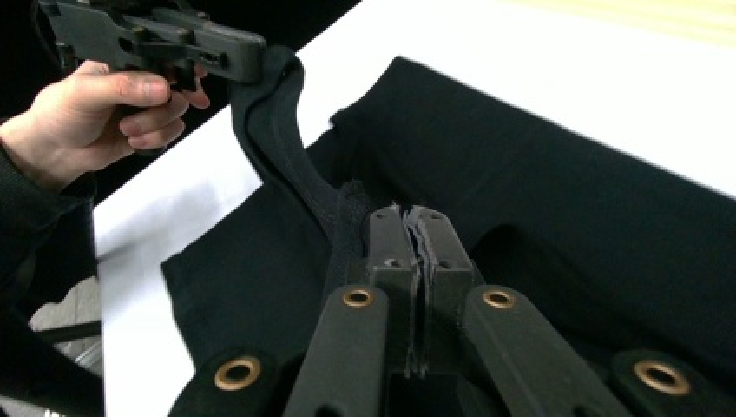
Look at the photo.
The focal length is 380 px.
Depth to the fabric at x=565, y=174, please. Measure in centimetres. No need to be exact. 24
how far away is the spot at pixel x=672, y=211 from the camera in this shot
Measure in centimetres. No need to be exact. 20
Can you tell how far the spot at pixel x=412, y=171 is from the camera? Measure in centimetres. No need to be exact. 30
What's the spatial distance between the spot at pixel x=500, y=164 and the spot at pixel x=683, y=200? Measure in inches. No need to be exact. 4
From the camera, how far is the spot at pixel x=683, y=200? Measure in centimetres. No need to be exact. 20
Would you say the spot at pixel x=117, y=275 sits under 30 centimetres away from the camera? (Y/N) N
